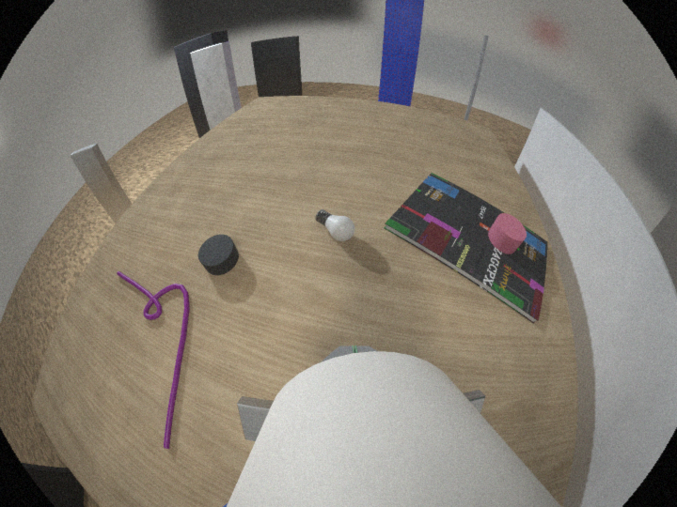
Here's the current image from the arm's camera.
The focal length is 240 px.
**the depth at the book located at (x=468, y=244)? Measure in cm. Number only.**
27.1

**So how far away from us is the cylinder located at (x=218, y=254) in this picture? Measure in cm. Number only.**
24.6

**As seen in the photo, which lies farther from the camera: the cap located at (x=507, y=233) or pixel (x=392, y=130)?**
pixel (x=392, y=130)

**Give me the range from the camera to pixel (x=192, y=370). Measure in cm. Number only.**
18.6

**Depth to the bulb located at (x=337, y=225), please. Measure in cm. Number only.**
26.3

